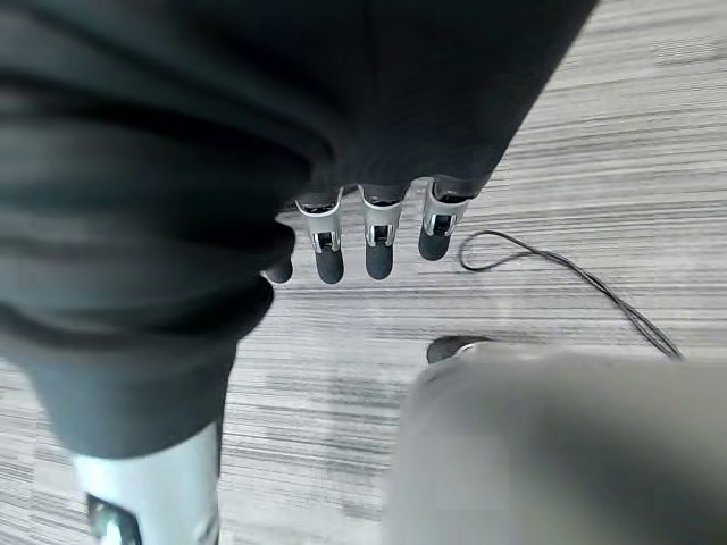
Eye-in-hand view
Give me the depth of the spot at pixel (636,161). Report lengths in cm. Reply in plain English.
The distance between the lens and the spot at pixel (636,161) is 52.1 centimeters.

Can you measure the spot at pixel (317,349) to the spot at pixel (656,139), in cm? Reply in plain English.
Straight-line distance, the spot at pixel (317,349) to the spot at pixel (656,139): 59.8 centimeters.

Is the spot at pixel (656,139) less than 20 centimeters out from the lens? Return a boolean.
false

